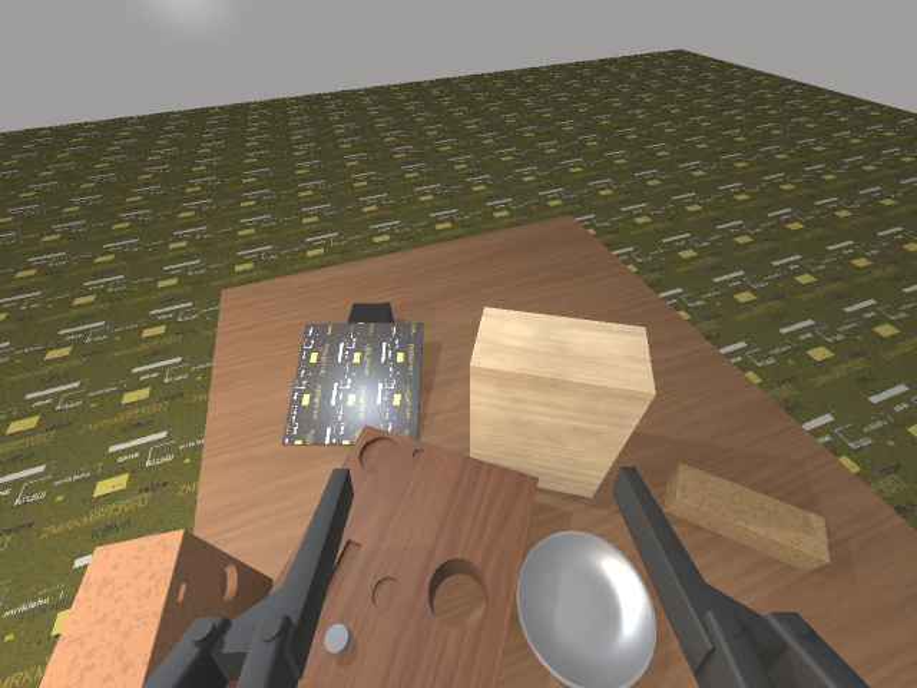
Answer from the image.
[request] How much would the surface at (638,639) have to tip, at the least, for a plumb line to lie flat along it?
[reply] About 48 deg.
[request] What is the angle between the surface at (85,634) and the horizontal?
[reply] About 0 deg.
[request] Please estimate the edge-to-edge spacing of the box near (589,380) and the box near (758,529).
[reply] About 0.079 metres.
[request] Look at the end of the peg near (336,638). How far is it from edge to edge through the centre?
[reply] About 0.018 metres.
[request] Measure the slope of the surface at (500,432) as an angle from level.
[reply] About 90 deg.
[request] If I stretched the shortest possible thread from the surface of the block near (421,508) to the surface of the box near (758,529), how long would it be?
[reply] About 0.149 metres.
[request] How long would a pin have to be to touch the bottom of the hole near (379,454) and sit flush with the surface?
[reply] About 0.008 metres.
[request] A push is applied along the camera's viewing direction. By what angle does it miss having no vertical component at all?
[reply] About 48 deg.
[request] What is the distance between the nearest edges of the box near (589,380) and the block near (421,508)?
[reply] About 0.008 metres.
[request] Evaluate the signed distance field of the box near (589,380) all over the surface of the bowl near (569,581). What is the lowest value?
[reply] About 0.048 metres.
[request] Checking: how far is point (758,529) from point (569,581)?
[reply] About 0.198 metres.
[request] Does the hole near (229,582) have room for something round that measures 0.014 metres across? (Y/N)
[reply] Y.
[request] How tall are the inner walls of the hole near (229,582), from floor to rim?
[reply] About 0.008 metres.
